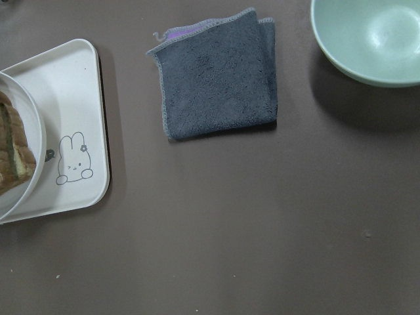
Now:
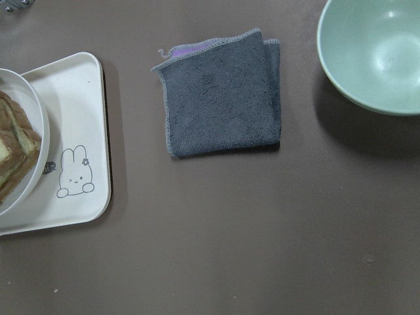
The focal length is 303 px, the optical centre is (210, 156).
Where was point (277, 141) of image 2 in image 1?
[274, 119]
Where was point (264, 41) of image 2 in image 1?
[259, 20]
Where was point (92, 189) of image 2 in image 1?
[91, 175]
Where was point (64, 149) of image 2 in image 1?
[62, 136]
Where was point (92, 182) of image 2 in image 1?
[91, 168]
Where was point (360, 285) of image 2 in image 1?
[359, 260]
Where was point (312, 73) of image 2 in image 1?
[308, 51]
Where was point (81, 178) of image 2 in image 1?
[79, 164]
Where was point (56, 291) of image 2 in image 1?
[58, 276]
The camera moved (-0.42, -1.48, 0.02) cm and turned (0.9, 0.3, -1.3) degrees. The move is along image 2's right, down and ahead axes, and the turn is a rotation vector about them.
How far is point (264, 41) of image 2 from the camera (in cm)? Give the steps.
Match in image 1: (259, 20)
Lens distortion: small
Without the rotation = (259, 20) rotated by (-0.9, -0.3, 1.3) degrees = (260, 27)
Shift in y = 27 − 41 = -14 px
Pixels from centre = 27 − 156 = -129 px
Depth = (focal length × move down − pixels from centre × move ahead) / shift = (303 × (-1.48) − (-129) × 0.02) / (-14) = (-448.44 − (-2.58)) / (-14) = -445.86 / (-14) = 31.8 cm
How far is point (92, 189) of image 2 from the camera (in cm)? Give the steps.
Match in image 1: (91, 175)
Lens distortion: small
Without the rotation = (91, 175) rotated by (-0.9, -0.3, 1.3) degrees = (89, 177)
Shift in y = 177 − 189 = -12 px
Pixels from centre = 177 − 156 = 21 px
Depth = (focal length × move down − pixels from centre × move ahead) / shift = (303 × (-1.48) − 21 × 0.02) / (-12) = (-448.44 − 0.42) / (-12) = -448.86 / (-12) = 37.4 cm
